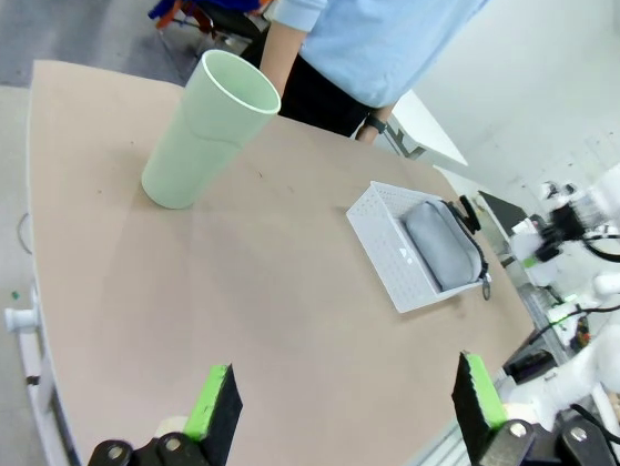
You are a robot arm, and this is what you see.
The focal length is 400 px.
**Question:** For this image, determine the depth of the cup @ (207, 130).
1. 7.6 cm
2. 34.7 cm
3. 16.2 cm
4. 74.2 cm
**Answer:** 2

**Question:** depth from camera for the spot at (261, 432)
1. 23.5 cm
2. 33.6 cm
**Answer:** 2

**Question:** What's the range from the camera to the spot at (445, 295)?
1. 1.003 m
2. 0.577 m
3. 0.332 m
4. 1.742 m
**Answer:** 2

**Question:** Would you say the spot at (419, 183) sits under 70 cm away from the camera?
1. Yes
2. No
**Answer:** 2

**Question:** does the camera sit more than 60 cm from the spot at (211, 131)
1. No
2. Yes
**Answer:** 1

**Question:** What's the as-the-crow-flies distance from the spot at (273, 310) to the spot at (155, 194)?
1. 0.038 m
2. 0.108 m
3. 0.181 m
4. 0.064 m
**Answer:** 3

